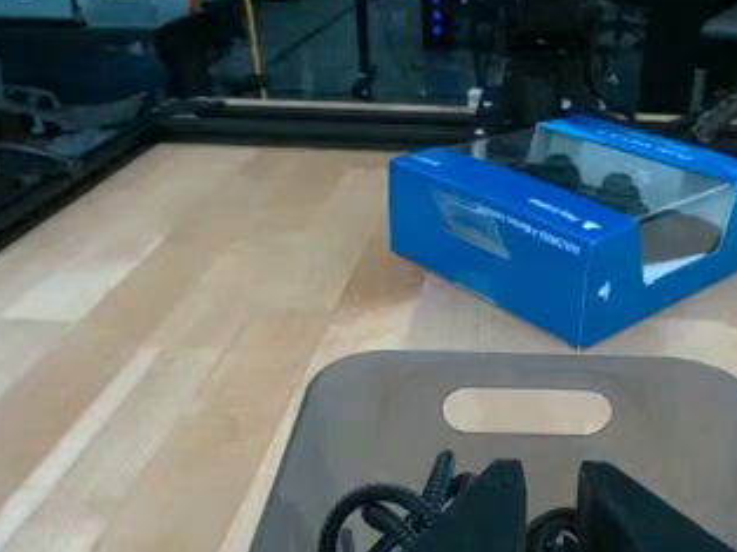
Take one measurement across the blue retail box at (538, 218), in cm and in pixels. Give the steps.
Actual size ≈ 22.9 cm
Opposite edges: (390, 178), (734, 272)
Size in pixels = √((734 − 390)² + (272 − 178)²) = 357 px
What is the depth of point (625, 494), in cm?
9.1
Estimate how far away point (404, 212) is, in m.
0.494
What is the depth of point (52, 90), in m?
2.749
